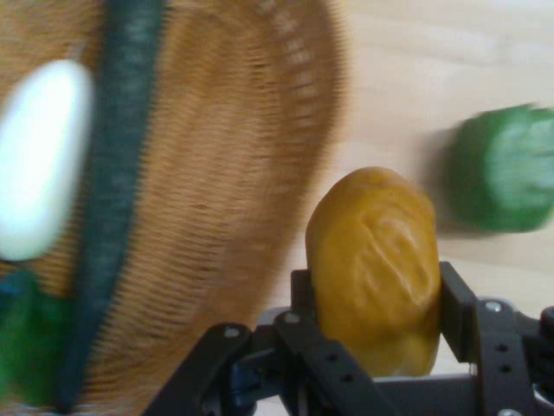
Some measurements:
Does the camera see the spot at pixel (329, 48) at a greater distance than the orange bread roll at (377, 260)? Return a boolean. -> True
Order the spot at pixel (180, 66) and the spot at pixel (345, 46) by distance to the camera: which is closest? -> The spot at pixel (345, 46)
What's the range from the camera to the spot at pixel (108, 285)? -> 0.34 metres
Which is nearer to us in this shot, the spot at pixel (9, 172) or the spot at pixel (168, 170)? -> The spot at pixel (9, 172)
Looking at this photo, what's the depth of the spot at pixel (452, 364)? -> 0.38 metres
In the actual world, the spot at pixel (452, 364) is how far from the orange bread roll at (377, 260)? -> 0.25 metres
